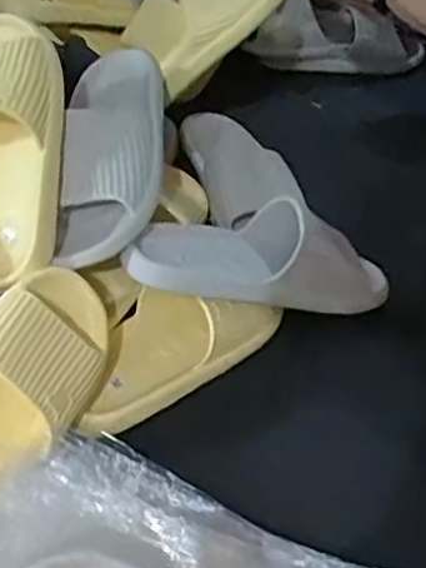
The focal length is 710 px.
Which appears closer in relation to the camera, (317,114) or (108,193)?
(108,193)

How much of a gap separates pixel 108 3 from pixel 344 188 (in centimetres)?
43.1

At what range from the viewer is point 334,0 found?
3.789 feet

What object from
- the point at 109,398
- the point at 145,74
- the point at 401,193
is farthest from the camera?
the point at 401,193

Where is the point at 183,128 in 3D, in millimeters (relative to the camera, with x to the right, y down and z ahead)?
(-39, -204, 930)

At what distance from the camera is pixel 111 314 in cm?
66.0

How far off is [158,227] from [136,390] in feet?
0.494

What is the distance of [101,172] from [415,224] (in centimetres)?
53.8

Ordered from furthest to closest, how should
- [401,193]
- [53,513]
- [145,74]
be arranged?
[401,193]
[145,74]
[53,513]

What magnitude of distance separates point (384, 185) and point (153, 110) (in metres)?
0.420

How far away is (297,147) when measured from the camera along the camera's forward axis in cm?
105.8

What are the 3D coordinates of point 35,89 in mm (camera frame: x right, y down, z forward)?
(-150, -165, 614)

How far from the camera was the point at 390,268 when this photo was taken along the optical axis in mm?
1086

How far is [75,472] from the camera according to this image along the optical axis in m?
0.518

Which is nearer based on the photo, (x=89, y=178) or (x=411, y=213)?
(x=89, y=178)

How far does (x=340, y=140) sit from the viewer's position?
1019mm

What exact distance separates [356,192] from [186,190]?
330 mm

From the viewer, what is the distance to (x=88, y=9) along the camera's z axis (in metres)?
1.020

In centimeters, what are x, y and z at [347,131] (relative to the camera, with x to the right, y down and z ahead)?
(19.5, -22.0, 100.9)

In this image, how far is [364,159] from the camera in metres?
1.013

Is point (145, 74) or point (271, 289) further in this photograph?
point (145, 74)

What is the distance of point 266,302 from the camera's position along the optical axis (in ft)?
2.113

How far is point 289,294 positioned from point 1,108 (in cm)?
29.1
